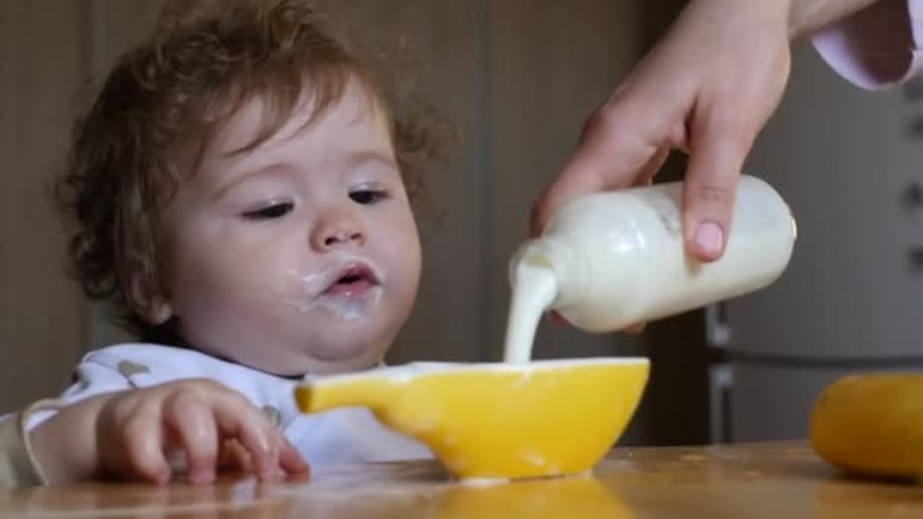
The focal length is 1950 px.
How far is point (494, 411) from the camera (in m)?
0.550
